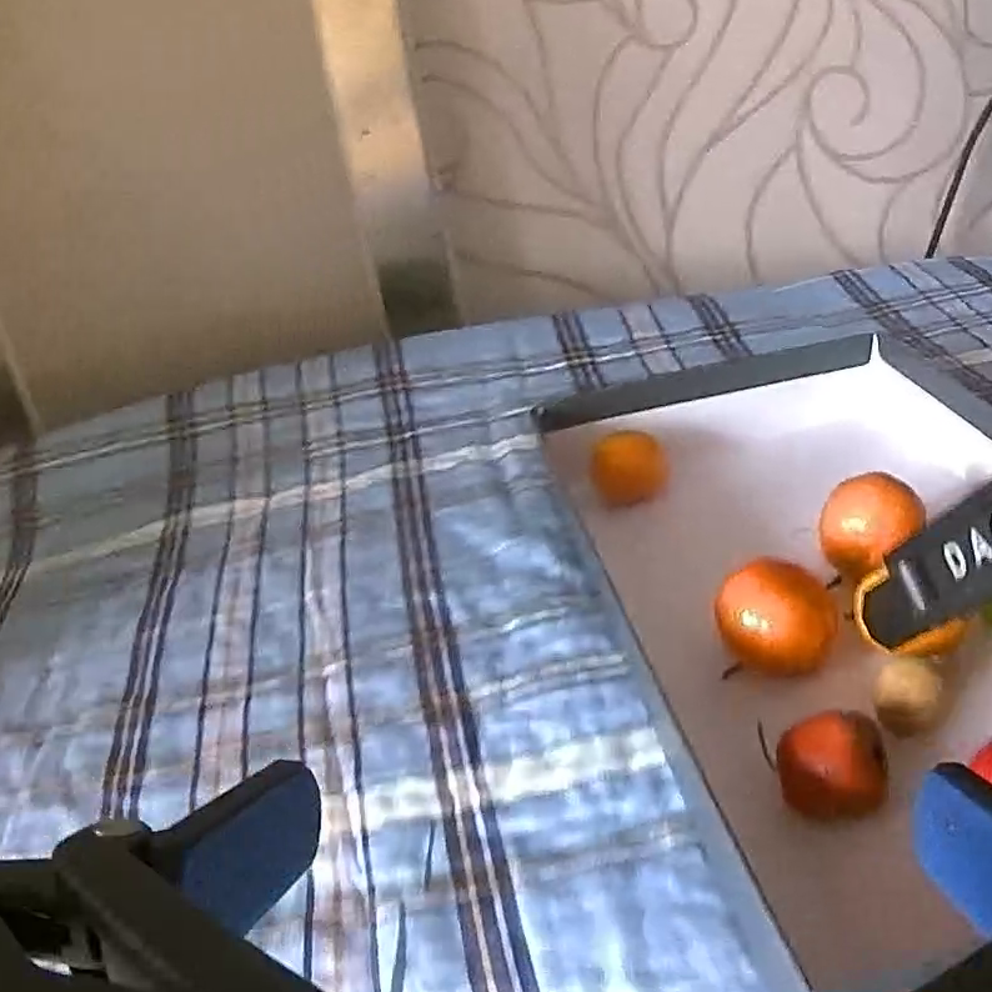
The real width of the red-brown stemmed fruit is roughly 3 cm.
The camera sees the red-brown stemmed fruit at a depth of 24 cm.
